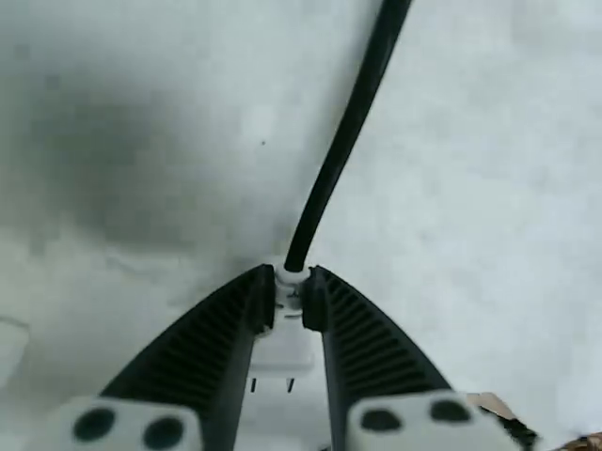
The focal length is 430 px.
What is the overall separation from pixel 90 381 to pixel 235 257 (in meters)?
0.101

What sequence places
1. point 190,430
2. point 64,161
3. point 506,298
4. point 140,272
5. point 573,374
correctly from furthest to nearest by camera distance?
point 573,374
point 506,298
point 140,272
point 64,161
point 190,430

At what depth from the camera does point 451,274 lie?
14.4cm

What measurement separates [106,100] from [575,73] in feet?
0.342

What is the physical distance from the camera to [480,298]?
15.5 centimetres

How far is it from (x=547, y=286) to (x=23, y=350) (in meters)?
0.194

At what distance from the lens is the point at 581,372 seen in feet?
0.662

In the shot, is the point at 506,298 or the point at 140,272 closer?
the point at 140,272

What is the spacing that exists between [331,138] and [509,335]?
12.5cm

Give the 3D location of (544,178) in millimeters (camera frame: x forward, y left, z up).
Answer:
(117, -68, 11)

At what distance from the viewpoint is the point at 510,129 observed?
105 millimetres

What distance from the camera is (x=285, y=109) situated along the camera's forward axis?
0.098 metres

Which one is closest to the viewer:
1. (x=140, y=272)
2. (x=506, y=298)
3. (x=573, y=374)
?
(x=140, y=272)

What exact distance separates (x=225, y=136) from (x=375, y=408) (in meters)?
0.067

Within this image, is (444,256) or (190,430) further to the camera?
(444,256)

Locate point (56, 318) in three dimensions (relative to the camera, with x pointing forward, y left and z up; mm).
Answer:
(149, 83, -34)

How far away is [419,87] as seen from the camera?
3.79 inches

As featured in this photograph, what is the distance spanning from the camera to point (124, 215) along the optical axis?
117 millimetres

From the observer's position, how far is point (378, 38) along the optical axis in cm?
8.8

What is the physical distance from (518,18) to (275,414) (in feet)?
0.646

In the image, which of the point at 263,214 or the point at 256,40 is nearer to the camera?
the point at 256,40

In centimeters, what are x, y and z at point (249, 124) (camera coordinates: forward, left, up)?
(10.0, 1.1, 2.2)

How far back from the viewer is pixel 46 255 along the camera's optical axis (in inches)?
4.98
